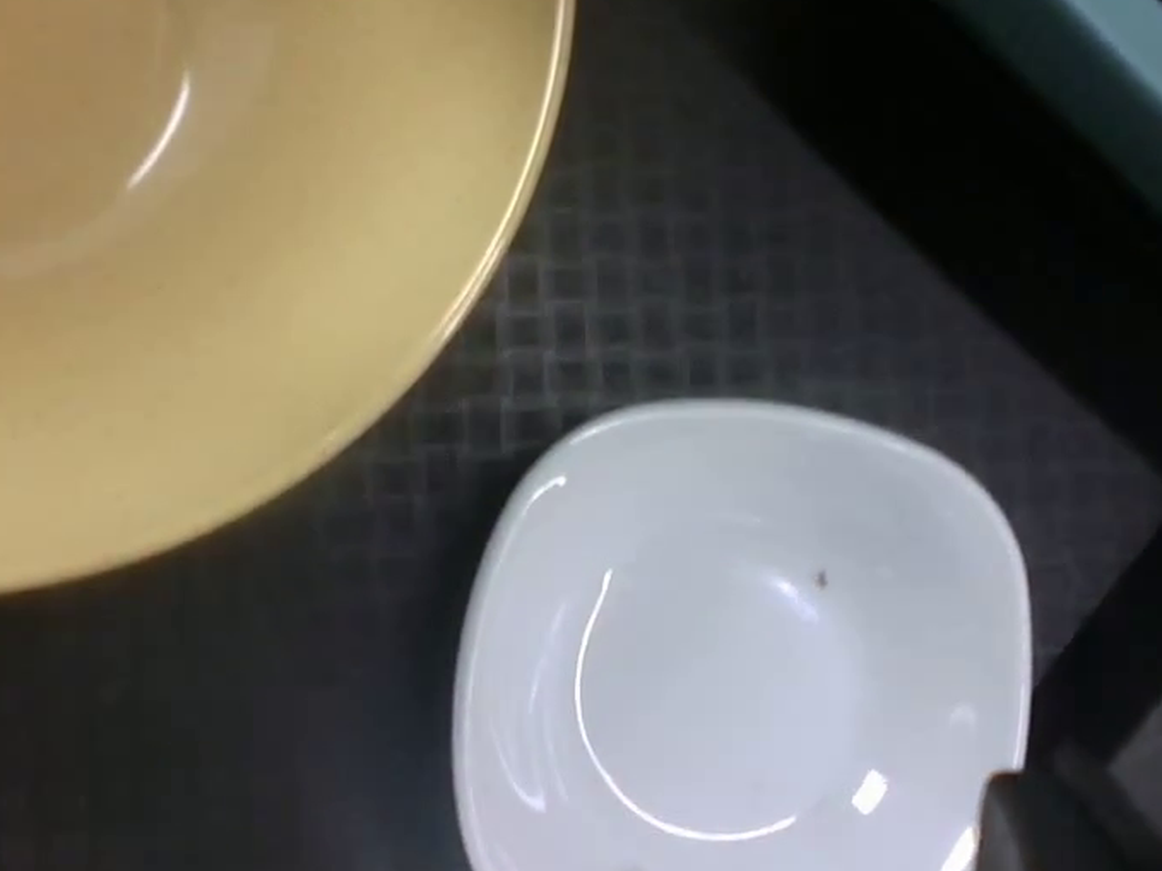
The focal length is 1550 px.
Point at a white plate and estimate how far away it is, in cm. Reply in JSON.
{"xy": [736, 693], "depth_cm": 35.9}
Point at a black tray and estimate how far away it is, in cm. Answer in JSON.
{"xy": [2, 796], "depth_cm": 33.2}
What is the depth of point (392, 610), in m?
0.349
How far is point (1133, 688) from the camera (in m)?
0.362
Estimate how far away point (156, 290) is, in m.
0.317
